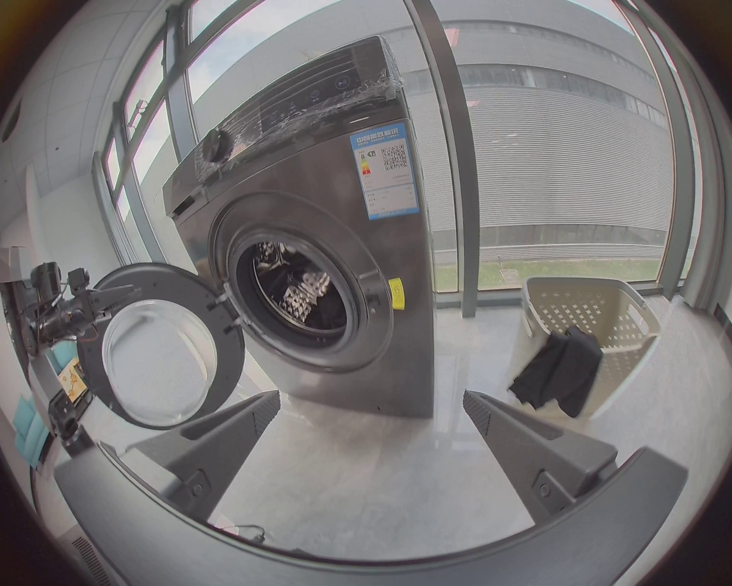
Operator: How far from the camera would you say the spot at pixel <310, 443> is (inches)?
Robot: 21.5 in
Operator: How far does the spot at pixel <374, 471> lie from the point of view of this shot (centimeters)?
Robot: 44.2 cm
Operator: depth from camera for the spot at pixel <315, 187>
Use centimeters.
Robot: 25.1 cm
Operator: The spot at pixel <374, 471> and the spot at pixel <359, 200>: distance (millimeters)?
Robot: 659 mm
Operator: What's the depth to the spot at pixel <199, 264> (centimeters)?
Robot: 42.5 cm
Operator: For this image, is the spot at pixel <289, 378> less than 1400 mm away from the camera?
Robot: Yes
